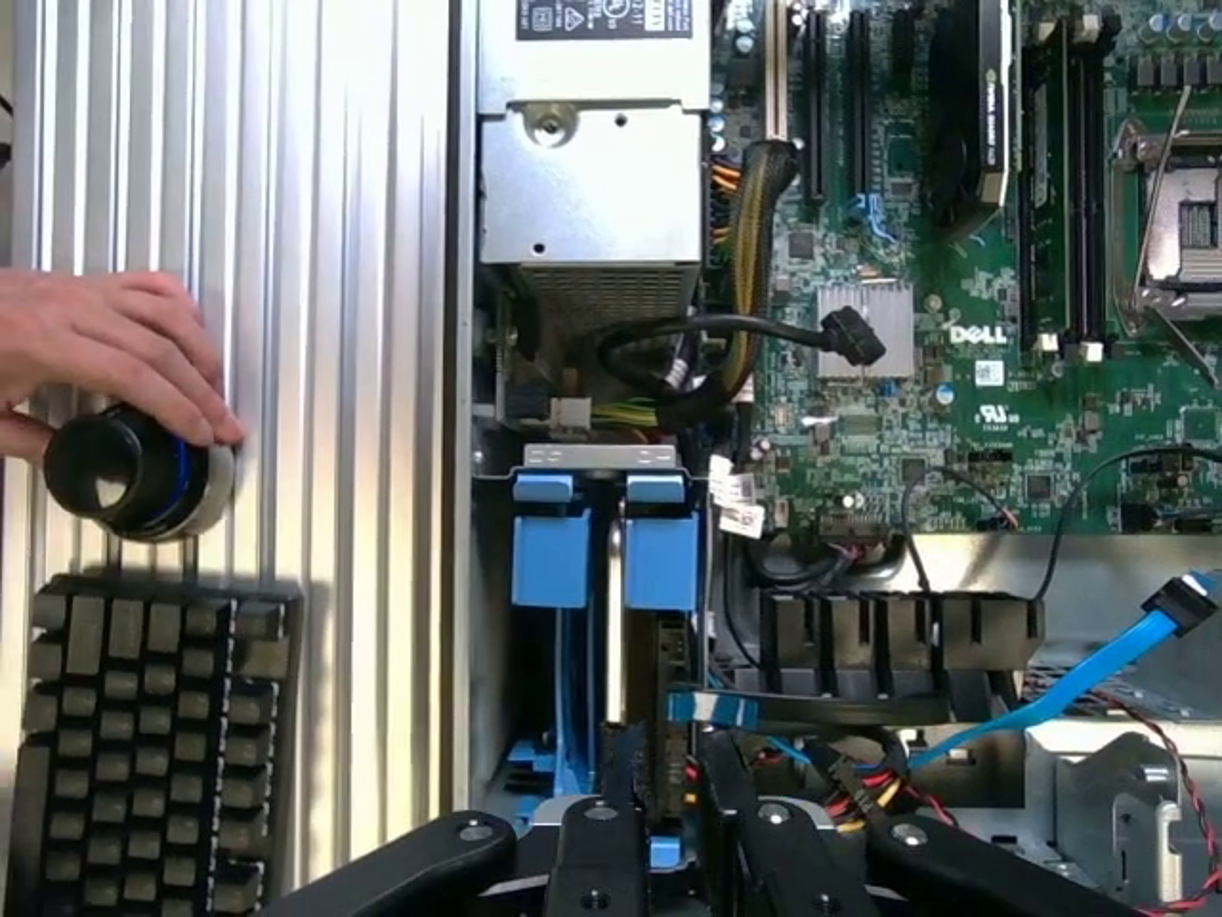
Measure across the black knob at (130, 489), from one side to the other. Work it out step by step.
Actual size ≈ 5.6 cm
Edge pixels: (112, 532), (159, 423)
Apparent size = √((159 − 112)² + (532 − 423)²) = 119 px
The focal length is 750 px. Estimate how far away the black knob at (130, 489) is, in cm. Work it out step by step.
Distance from the camera = focal length × actual size ÷ apparent size = 750 × 5.6 ÷ 119 = 35.3 cm
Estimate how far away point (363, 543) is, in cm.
38.1
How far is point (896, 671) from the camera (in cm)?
27.3
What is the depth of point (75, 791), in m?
0.346
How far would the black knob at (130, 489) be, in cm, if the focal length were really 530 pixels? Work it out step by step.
Distance from the camera = focal length × actual size ÷ apparent size = 530 × 5.6 ÷ 119 = 24.9 cm
